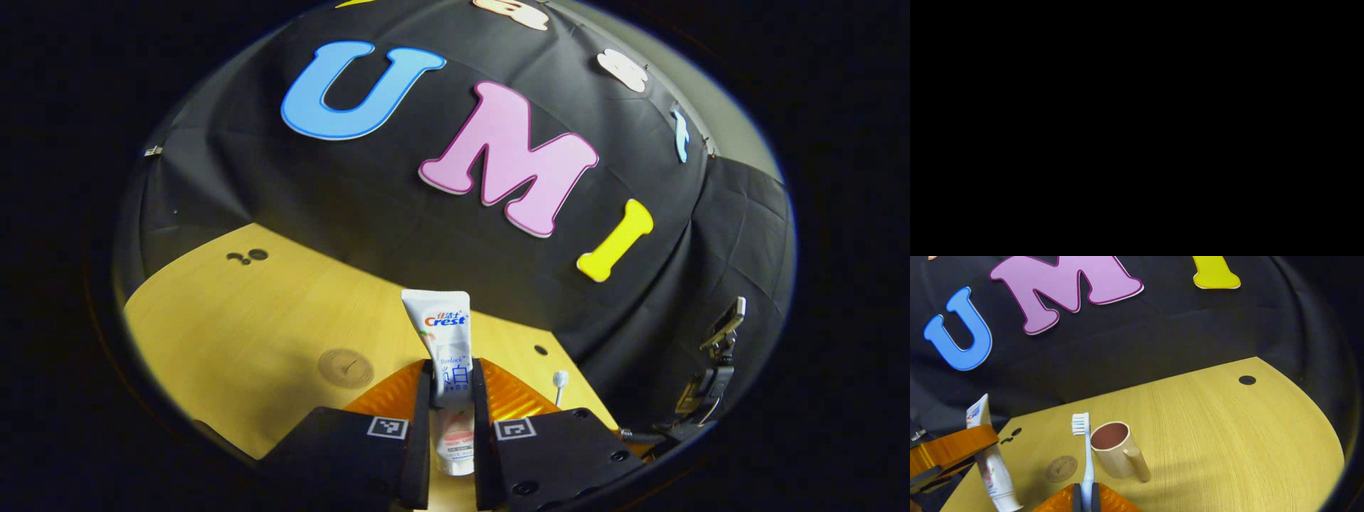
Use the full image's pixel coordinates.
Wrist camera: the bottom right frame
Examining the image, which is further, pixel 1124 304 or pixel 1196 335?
pixel 1196 335

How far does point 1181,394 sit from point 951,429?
1.017 meters

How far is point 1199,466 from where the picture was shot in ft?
1.009

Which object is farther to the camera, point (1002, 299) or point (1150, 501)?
point (1002, 299)

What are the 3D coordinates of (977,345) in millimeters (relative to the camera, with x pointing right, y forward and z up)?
(-500, 420, 168)

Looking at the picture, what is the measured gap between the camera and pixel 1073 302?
424 millimetres

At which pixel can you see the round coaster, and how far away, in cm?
[1060, 468], 37.8 cm

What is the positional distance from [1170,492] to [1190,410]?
0.242m

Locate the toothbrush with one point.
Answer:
[1087, 458]

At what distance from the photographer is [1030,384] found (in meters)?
0.564

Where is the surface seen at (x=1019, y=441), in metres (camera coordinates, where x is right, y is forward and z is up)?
(-0.410, 0.523, -0.231)

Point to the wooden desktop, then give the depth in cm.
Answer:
[1232,452], 31.2 cm

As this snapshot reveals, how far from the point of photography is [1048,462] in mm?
407

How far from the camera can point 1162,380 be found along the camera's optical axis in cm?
62.5

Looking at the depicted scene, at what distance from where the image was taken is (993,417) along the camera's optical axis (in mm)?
629

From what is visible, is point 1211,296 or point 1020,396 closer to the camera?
point 1211,296

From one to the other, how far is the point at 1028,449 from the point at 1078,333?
0.439 metres

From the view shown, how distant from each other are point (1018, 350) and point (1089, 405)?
0.317 m

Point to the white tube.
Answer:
(992,470)

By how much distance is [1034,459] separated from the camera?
428mm

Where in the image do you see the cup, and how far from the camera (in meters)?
(1112, 448), 0.279 meters

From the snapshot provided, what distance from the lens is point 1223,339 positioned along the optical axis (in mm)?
538
